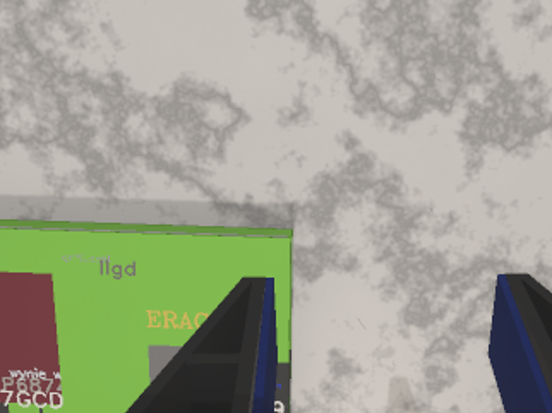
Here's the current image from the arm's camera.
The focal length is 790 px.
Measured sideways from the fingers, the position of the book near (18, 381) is 10.5 cm left.
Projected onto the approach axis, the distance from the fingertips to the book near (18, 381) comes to 8.5 cm.
